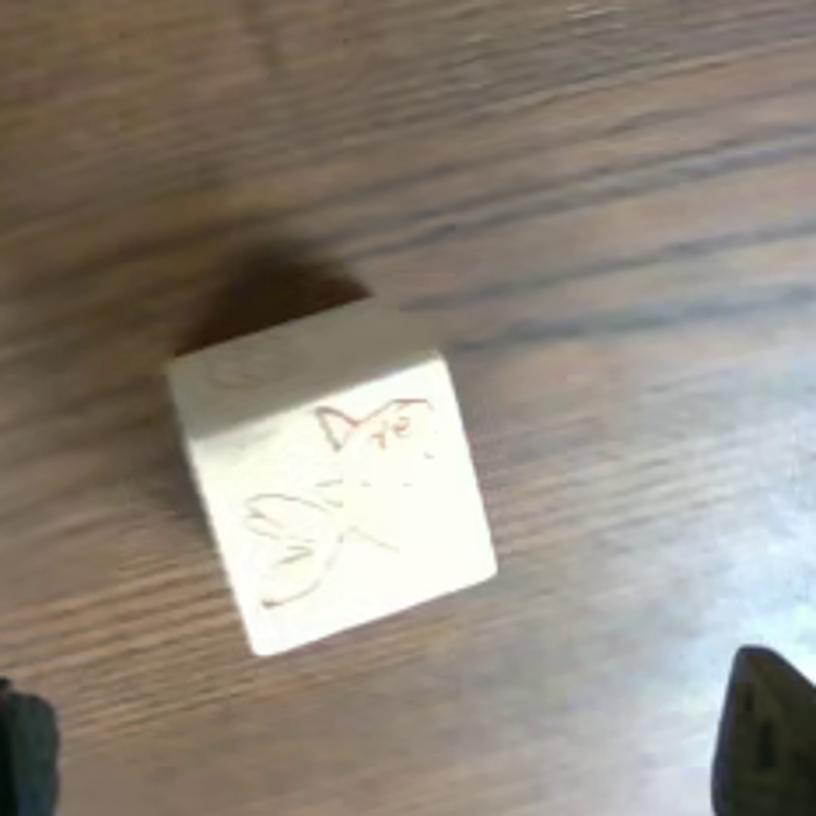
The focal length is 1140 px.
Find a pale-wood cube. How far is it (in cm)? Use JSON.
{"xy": [316, 404], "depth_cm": 12.6}
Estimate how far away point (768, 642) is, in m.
0.181
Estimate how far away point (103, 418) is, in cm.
15.1
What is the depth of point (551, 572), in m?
0.170
